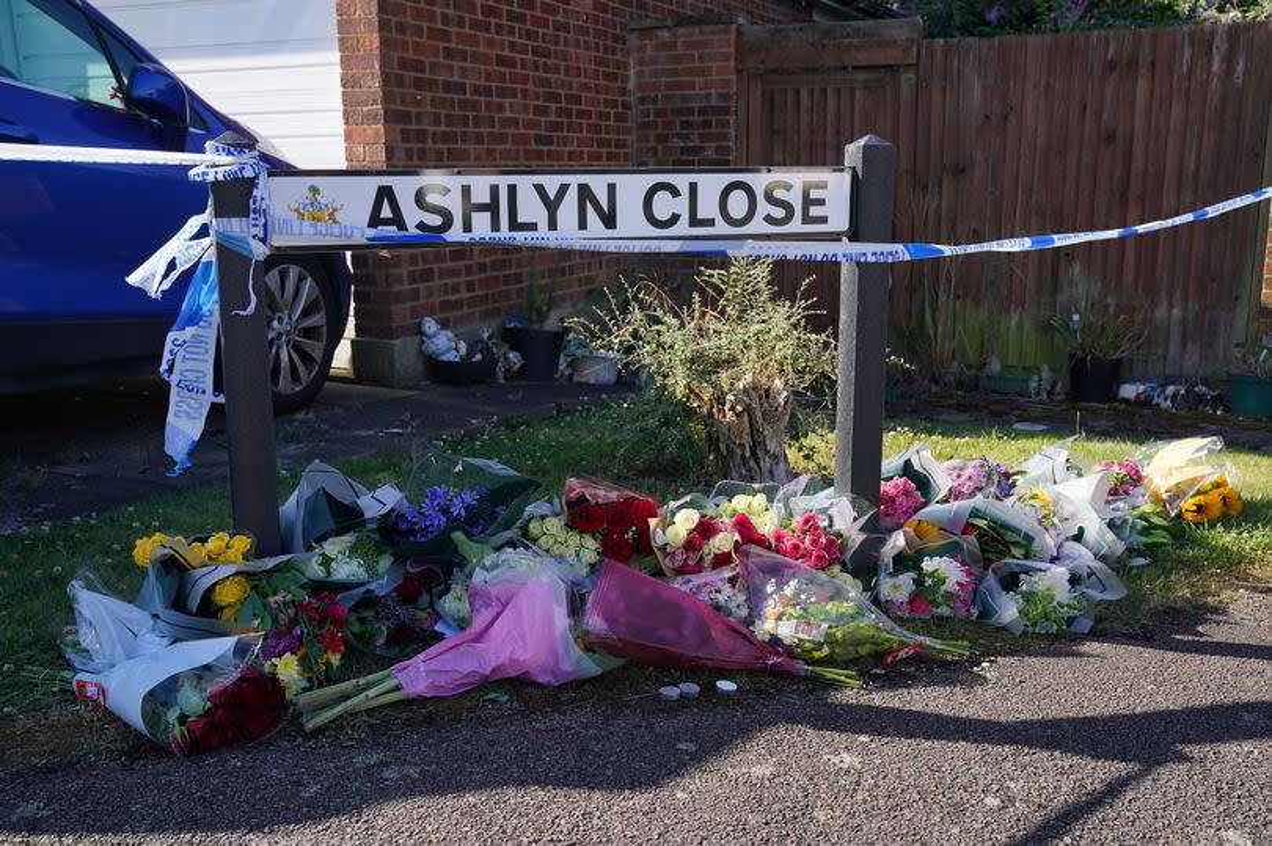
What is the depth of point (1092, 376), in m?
8.094
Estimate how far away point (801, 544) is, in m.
3.879
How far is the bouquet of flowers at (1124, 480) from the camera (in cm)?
492.2
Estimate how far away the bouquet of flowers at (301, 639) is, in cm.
339.1
